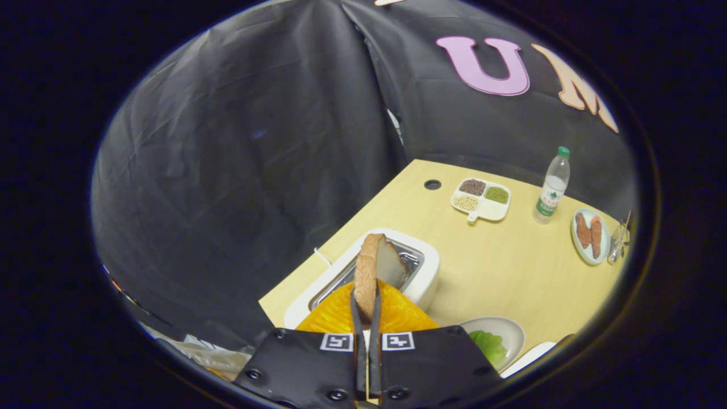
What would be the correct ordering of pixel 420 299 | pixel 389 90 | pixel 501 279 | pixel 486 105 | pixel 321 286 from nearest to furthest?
pixel 420 299 → pixel 321 286 → pixel 501 279 → pixel 486 105 → pixel 389 90

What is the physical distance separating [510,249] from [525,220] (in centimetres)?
11.5

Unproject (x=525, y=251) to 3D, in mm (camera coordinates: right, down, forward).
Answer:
(339, 98, 288)

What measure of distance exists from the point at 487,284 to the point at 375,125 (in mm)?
679

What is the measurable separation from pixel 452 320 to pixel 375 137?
0.702m

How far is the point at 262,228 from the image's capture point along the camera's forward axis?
55.8 centimetres

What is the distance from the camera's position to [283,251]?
639 millimetres

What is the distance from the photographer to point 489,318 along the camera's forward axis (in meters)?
0.199

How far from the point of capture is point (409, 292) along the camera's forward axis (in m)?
0.166

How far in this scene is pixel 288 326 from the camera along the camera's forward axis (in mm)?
152

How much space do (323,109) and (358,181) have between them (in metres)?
0.364

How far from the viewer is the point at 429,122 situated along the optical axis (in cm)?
61.0

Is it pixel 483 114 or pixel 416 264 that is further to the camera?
pixel 483 114

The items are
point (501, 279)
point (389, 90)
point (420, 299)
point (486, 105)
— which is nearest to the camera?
point (420, 299)

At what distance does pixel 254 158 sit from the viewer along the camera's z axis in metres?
0.467

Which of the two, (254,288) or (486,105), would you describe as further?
(254,288)

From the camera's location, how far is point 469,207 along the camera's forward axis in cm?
41.5

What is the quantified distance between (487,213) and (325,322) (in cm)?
43.7

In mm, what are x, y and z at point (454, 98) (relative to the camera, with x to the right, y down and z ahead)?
(294, -449, 477)

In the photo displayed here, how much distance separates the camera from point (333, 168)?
66.6 centimetres

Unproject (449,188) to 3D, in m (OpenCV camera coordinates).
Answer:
(0.238, -0.080, 0.512)

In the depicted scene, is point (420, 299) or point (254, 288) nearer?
point (420, 299)

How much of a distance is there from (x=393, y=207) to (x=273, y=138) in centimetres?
44.2
